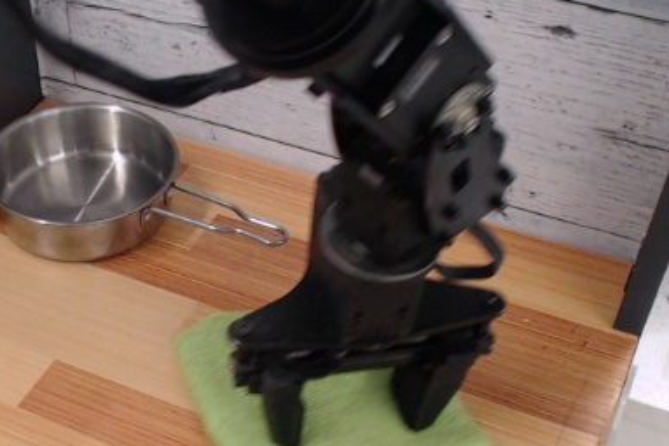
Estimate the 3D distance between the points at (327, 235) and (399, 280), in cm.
2.8
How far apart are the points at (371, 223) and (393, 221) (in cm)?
1.1
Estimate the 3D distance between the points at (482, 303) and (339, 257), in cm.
7.5
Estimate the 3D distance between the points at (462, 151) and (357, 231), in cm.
5.2
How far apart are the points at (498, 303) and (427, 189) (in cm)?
10.2
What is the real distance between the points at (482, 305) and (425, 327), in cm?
2.5
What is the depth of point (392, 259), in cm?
33.9
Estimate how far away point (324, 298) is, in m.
0.390
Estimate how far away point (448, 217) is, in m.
0.325
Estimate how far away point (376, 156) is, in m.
0.326
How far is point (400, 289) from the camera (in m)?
0.361
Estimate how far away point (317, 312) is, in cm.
39.0
